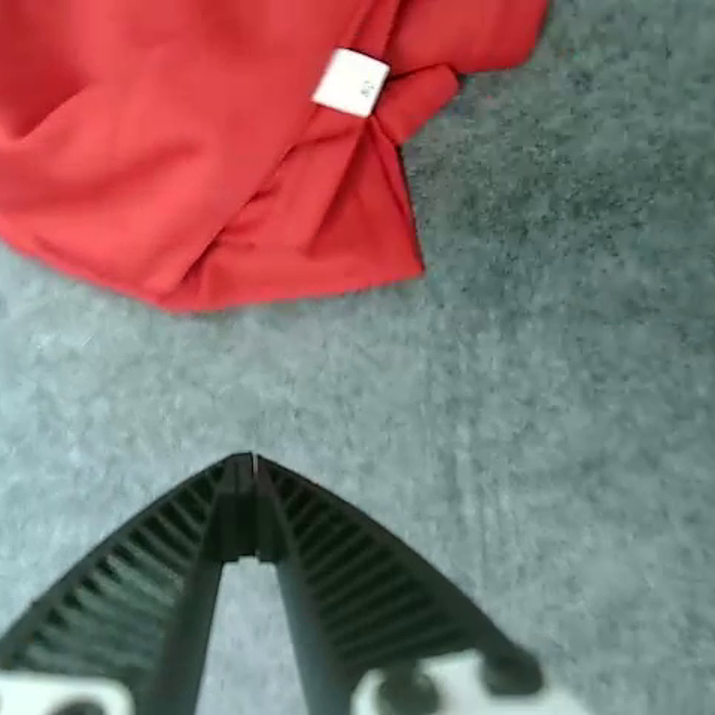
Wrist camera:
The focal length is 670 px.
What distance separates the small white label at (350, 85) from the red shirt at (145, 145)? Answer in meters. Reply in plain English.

Best guess: 0.06 m.

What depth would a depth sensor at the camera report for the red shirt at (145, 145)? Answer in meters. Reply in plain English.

Roughly 0.18 m.

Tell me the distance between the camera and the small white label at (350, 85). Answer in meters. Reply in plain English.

Close to 0.18 m.

